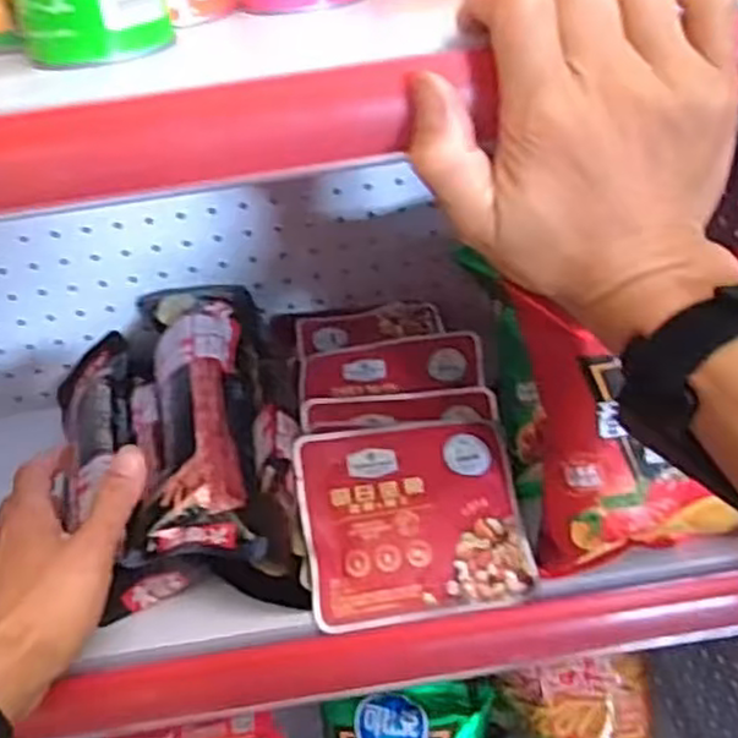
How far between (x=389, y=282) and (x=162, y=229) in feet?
0.65

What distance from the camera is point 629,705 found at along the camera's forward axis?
70.9cm

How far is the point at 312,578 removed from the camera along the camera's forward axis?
0.52 metres

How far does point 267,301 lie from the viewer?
71.6 cm

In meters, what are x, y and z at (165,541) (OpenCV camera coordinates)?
(-0.121, 0.102, 0.500)

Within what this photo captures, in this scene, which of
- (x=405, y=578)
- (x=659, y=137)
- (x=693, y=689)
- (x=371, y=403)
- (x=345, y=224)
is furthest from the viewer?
(x=693, y=689)

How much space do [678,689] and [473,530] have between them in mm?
594

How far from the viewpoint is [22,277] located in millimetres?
660

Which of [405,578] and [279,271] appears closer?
[405,578]

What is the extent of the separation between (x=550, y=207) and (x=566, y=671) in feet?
1.65

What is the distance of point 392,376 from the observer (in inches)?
24.41

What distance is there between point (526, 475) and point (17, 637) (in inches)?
12.44

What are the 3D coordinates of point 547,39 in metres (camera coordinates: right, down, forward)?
(0.063, -0.116, 0.292)

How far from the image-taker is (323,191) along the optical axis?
66.0 cm

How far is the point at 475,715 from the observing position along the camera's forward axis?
668mm

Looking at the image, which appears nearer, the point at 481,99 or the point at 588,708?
the point at 481,99

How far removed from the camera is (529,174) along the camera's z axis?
0.31 metres

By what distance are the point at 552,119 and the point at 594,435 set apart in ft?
0.70

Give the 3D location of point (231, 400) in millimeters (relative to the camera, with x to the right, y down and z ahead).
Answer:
(-97, 22, 590)

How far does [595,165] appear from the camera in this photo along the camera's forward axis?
308mm

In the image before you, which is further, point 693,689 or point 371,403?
point 693,689

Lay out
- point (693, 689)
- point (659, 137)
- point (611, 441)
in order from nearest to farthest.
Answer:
1. point (659, 137)
2. point (611, 441)
3. point (693, 689)

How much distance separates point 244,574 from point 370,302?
29.3cm
